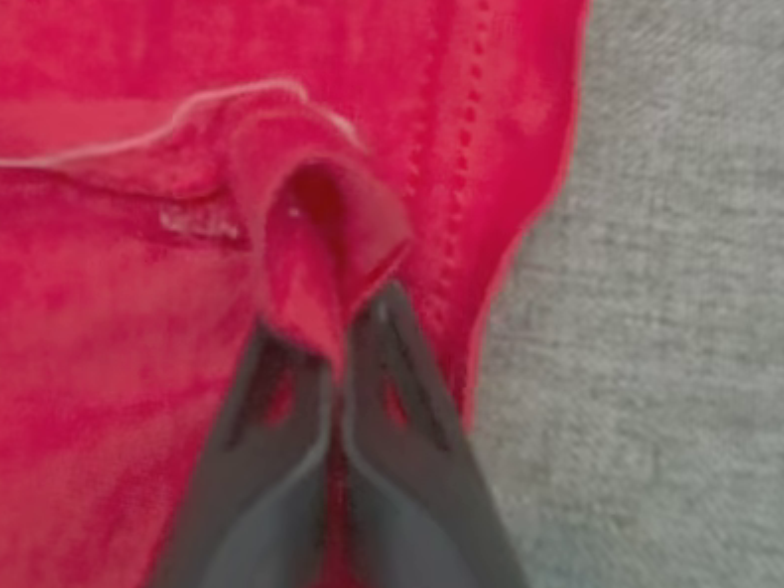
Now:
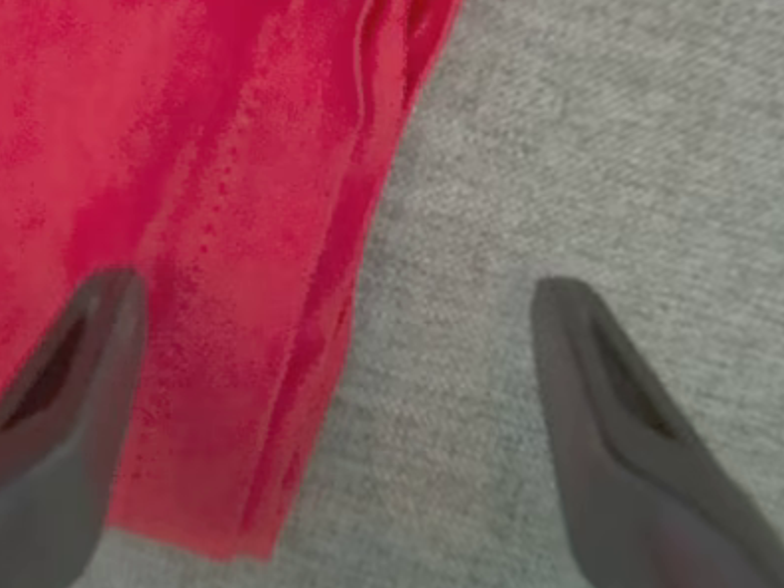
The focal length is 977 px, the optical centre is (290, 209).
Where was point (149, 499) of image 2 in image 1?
out of view
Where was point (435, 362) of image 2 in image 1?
out of view
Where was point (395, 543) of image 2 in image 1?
out of view
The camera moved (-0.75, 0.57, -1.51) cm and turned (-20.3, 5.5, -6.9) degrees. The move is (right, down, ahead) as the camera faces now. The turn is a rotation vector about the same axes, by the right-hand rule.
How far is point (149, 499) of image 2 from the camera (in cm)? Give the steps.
Same point in image 1: out of view, so can't triangulate
Depth by eye ≈ 12.5 cm
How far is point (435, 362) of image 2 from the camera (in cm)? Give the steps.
Same point in image 1: out of view, so can't triangulate
Depth by eye ≈ 12.2 cm
